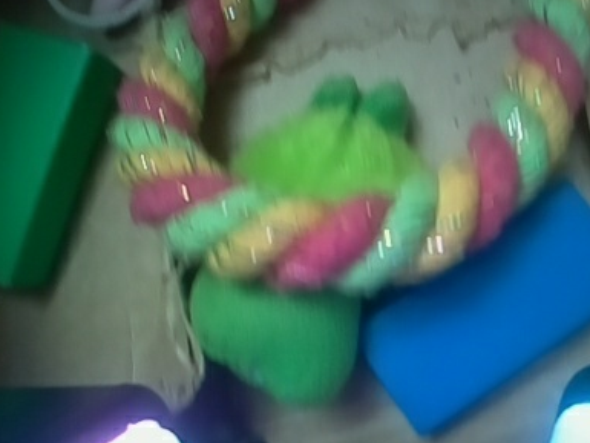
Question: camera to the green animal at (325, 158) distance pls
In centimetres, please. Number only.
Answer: 11

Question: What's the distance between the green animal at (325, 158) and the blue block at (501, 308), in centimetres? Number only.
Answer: 5

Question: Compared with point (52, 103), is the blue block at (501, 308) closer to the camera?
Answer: Yes

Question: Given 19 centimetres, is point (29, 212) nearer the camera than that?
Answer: Yes

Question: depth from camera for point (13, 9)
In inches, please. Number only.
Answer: 6

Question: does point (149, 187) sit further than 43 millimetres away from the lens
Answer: Yes

